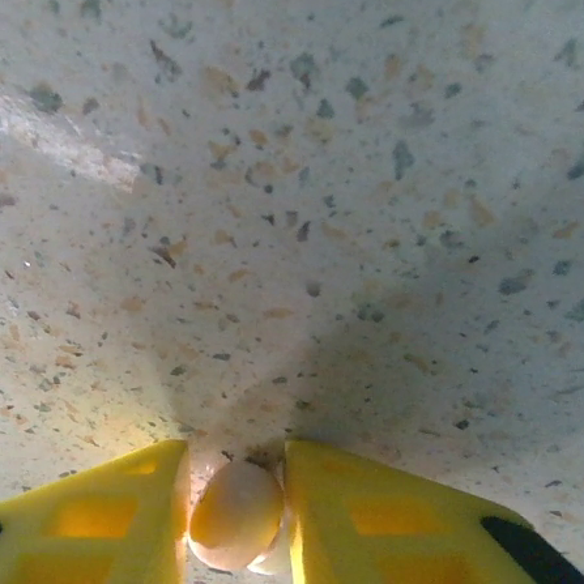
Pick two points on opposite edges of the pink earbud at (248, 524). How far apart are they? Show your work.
Real size ≈ 1.5 cm
Edges: (200, 497), (276, 539)
Apparent size = √((276 - 200)² + (539 - 497)²) = 87 px
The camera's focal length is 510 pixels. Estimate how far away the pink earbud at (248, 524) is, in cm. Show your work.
Distance from the camera = focal length · real size / apparent size = 510 · 1.5 / 87 = 8.8 cm
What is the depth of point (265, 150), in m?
0.06
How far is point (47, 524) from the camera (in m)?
0.07
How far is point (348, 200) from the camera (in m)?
0.06
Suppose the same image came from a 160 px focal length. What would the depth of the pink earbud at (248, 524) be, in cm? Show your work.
Distance from the camera = focal length · real size / apparent size = 160 · 1.5 / 87 = 2.8 cm
